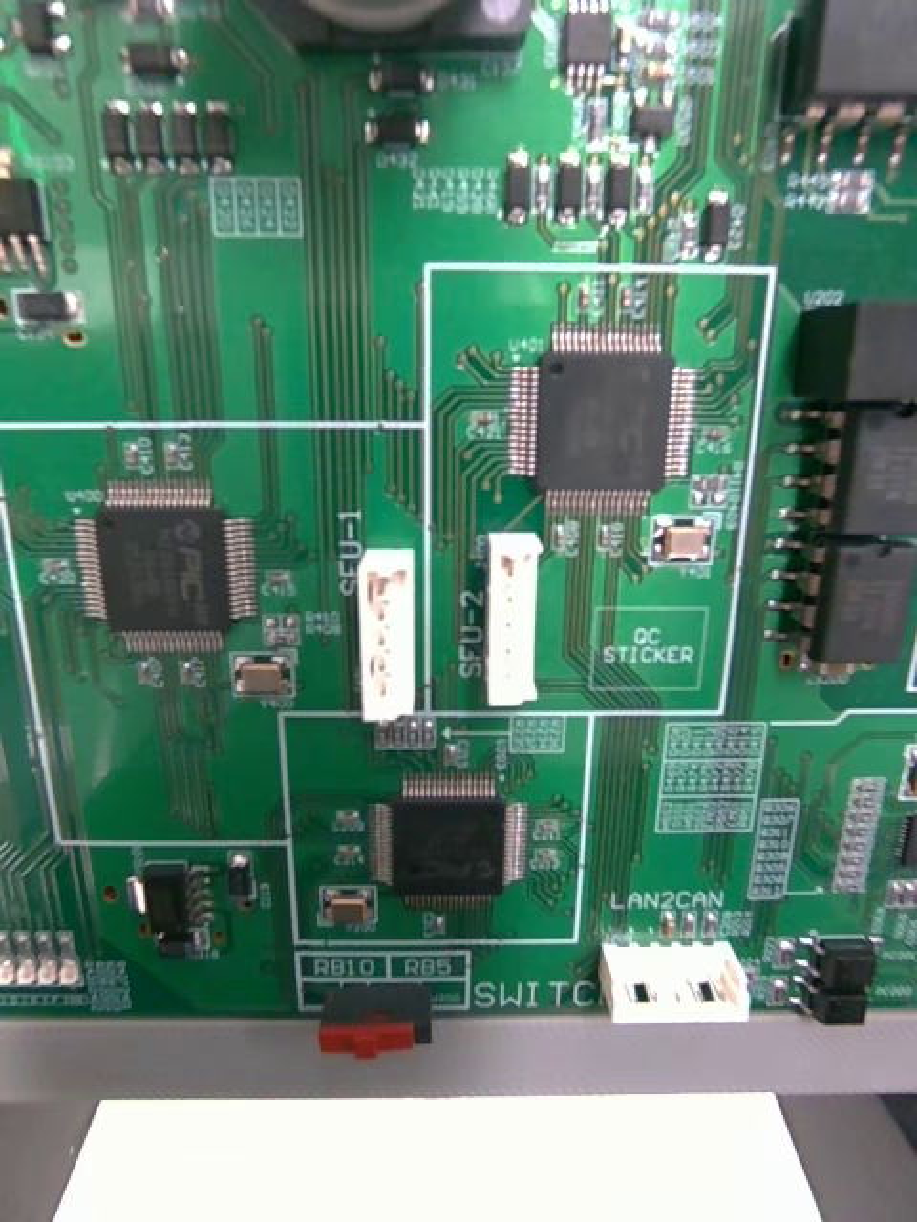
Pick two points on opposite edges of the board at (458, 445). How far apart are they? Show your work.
Real size ~ 8.0 cm
Endpoints: (458, 48), (458, 1011)
Apparent size = 1011 - 48 = 963 px
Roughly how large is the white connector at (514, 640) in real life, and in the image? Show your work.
Real size ~ 1.3 cm
Endpoints: (514, 533), (514, 705)
Apparent size = 705 - 533 = 172 px
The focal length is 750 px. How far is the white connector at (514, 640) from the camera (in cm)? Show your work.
Distance = focal length * real size / apparent size = 750 * 1.3 / 172 = 5.7 cm
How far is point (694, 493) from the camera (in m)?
0.058
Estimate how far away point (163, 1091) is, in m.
0.075
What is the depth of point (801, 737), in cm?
6.4
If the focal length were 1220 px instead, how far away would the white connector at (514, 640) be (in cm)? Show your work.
Distance = focal length * real size / apparent size = 1220 * 1.3 / 172 = 9.2 cm
